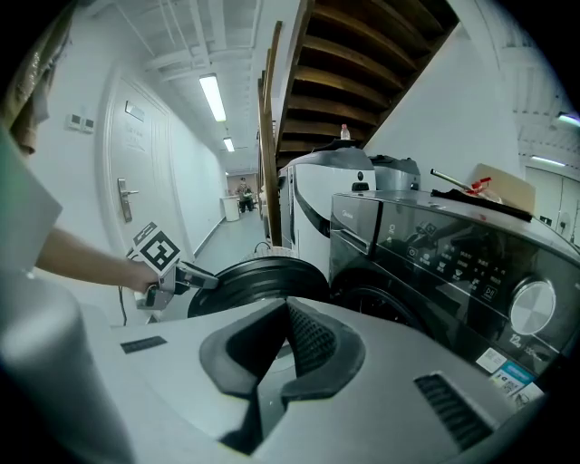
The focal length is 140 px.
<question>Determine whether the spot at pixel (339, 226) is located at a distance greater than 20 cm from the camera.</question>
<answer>yes</answer>
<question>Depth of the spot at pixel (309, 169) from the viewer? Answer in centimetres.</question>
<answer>71.9 cm</answer>
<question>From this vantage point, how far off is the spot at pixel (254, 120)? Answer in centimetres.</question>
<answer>261.6 cm</answer>
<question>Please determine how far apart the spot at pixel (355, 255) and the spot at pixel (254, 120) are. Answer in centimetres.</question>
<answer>355.8 cm</answer>
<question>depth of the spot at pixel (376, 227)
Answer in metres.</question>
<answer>0.256 m</answer>
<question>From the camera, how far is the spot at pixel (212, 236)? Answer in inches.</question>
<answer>104.3 in</answer>
